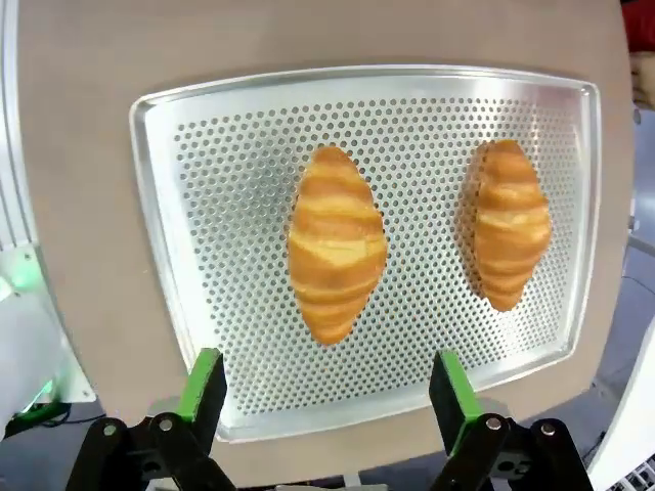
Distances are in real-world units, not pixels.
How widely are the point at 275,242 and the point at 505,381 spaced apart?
28.1 centimetres

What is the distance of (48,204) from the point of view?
0.772ft

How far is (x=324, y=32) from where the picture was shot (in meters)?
0.233

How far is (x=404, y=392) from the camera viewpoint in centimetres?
34.0

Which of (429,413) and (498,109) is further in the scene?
(429,413)

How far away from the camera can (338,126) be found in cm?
25.8

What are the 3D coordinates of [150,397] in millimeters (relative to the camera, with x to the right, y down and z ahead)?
(-167, 137, 303)

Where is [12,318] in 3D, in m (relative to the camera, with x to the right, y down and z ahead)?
(-0.386, 0.081, 0.328)

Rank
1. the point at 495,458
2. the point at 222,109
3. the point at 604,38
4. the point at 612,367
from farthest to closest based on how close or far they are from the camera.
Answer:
the point at 612,367, the point at 604,38, the point at 222,109, the point at 495,458

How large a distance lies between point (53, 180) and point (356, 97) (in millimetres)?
244

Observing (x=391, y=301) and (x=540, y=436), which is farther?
(x=391, y=301)

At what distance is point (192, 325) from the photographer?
11.16 inches

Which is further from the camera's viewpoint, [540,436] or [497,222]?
[497,222]

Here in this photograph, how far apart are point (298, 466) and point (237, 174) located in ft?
1.019

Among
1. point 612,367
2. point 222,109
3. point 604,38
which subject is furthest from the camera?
point 612,367

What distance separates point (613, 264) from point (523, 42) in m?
0.275

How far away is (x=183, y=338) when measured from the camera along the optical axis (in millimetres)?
280

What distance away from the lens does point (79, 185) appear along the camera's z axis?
237 millimetres

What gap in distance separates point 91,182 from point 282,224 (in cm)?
15.4

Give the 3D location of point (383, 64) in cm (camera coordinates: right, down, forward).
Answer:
(3.9, -13.3, 23.8)

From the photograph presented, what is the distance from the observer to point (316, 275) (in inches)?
9.38

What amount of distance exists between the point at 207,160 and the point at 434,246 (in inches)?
7.47

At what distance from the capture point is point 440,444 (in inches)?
15.00
